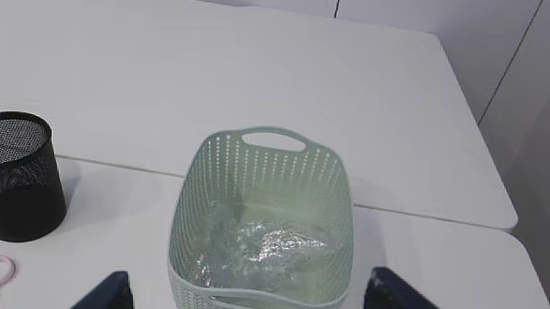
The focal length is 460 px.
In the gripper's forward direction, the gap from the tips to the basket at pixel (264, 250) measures 27 centimetres.
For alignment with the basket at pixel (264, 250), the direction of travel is right.
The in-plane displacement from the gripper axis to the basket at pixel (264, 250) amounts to 2 centimetres right and 16 centimetres down.
